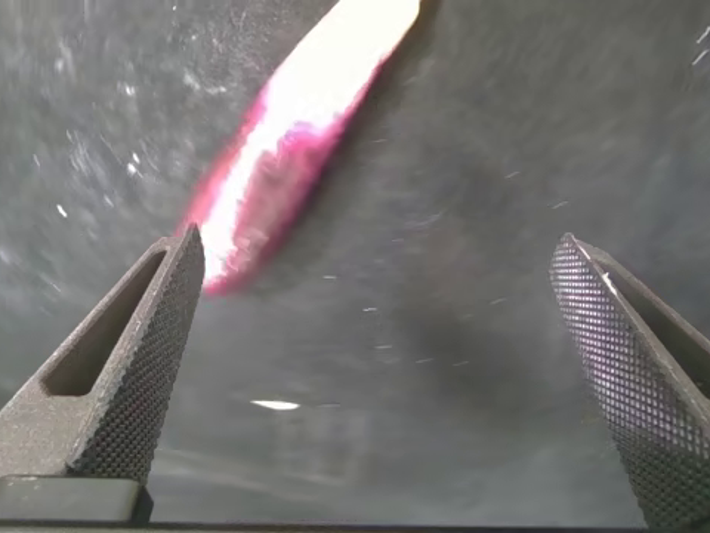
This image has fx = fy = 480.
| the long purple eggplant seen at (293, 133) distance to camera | 18.7 cm |
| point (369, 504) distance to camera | 28.0 cm |
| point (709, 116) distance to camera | 18.5 cm |
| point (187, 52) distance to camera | 21.5 cm |
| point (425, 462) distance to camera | 26.3 cm |
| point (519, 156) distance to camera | 20.3 cm |
